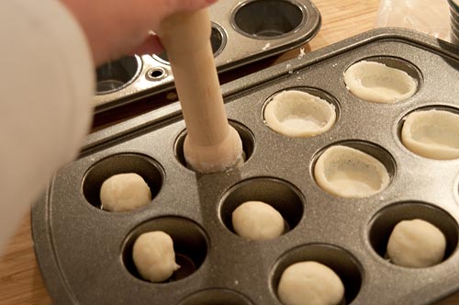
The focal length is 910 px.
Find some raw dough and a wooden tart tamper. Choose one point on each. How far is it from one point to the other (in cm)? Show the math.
Raw dough: pixel (350, 173), depth ≈ 55.8 cm
Wooden tart tamper: pixel (199, 93), depth ≈ 50.9 cm
Offset in the image plane ≈ 10.2 cm
Depth offset = 55.8 - 50.9 = 4.9 cm
Distance = √(offset in the image plane² + depth offset²) = √(10.2² + 4.9²) = 11.3 cm
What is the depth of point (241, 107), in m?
0.58
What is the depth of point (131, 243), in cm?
51.7
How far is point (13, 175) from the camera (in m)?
0.36
